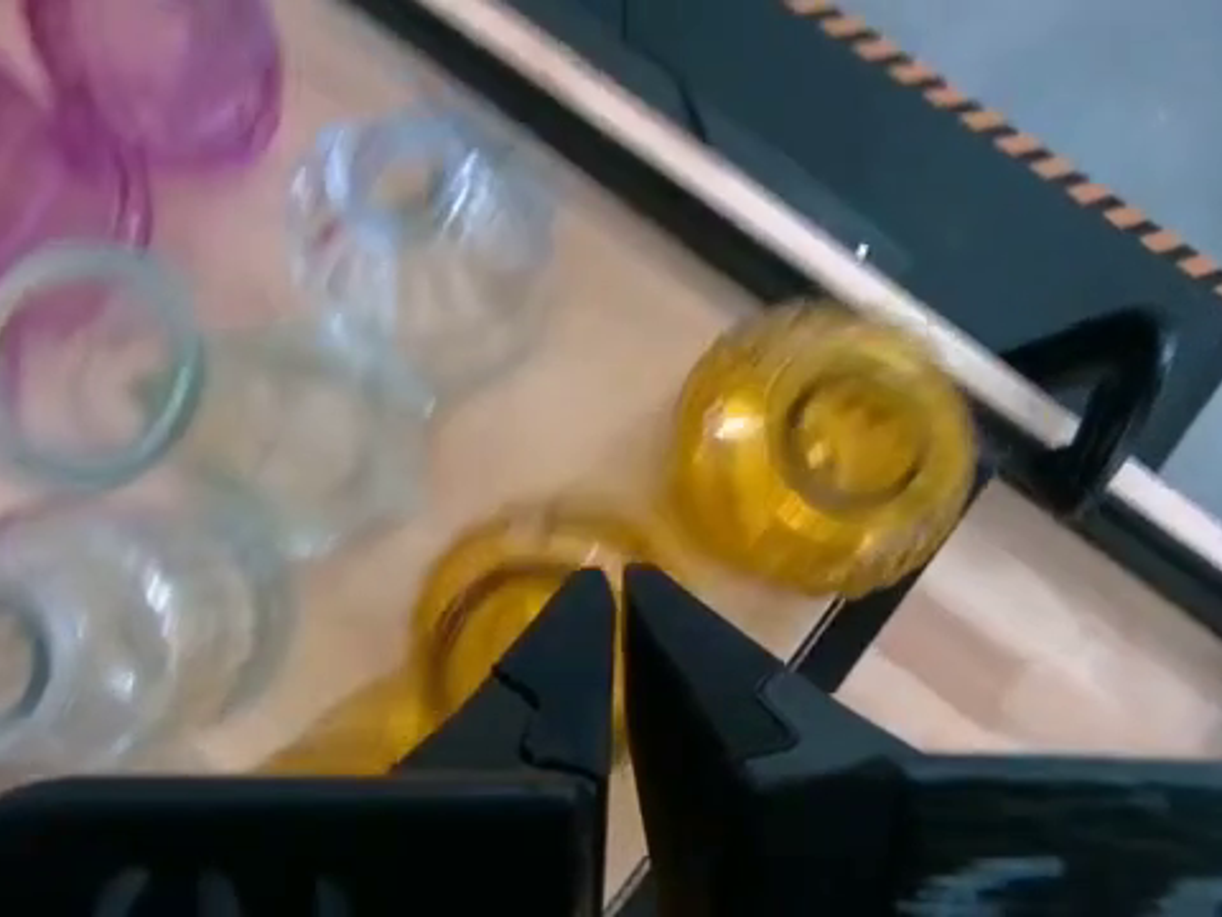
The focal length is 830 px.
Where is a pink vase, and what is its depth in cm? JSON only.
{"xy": [166, 64], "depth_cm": 20.2}
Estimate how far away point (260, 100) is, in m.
0.226
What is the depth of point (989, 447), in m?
0.376
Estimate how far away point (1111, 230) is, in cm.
122.8
